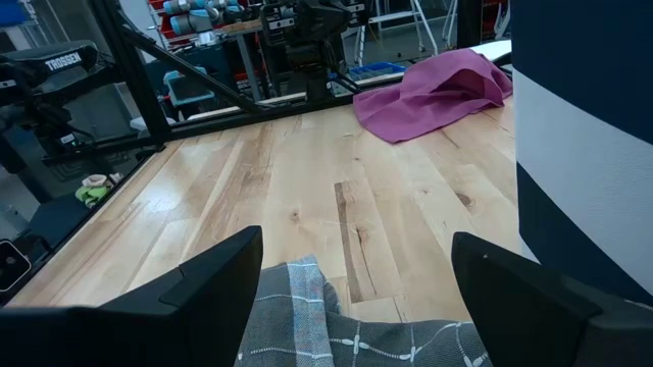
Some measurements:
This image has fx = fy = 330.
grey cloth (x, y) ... (x=305, y=326)
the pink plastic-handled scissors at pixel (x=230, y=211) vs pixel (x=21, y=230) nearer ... Not visible
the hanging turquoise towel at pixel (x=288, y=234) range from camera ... Can't see any hanging turquoise towel
